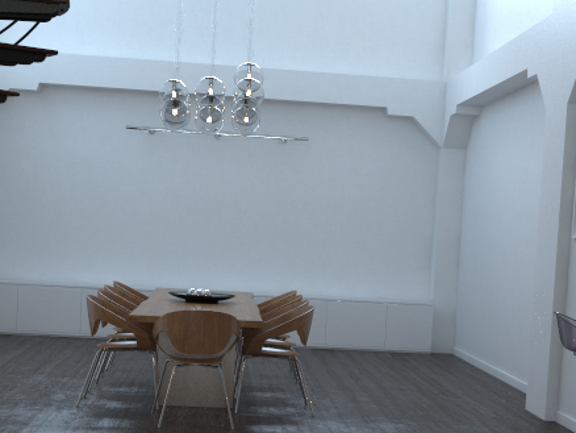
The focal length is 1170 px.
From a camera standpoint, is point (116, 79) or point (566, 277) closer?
point (566, 277)

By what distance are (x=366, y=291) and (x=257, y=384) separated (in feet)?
14.3

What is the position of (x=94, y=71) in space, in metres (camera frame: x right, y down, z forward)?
(-2.29, -1.70, 14.22)

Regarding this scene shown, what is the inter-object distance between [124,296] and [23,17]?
5316mm

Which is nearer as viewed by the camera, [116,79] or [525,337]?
[525,337]

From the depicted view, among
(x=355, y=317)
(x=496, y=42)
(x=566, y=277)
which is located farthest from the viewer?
(x=355, y=317)

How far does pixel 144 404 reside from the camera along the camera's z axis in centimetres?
906

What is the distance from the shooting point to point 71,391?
9568mm

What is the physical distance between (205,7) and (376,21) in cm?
211

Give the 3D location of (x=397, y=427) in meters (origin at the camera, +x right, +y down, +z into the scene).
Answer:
(0.82, 1.56, 8.56)

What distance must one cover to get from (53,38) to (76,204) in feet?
6.56

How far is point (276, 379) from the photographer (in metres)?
11.0

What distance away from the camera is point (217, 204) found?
1459 centimetres

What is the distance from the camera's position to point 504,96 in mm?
12667

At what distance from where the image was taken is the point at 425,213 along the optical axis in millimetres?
14742

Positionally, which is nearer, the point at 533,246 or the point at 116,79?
the point at 533,246

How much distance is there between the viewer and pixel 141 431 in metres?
7.88

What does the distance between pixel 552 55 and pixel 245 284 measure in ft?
19.5

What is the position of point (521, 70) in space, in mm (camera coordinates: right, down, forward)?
(2149, -1337, 10802)

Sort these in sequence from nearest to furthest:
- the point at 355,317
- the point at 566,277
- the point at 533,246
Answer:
1. the point at 566,277
2. the point at 533,246
3. the point at 355,317

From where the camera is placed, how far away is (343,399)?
9.89 m

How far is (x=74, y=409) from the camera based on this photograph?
8.64 meters

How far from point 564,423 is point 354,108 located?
6.58 meters
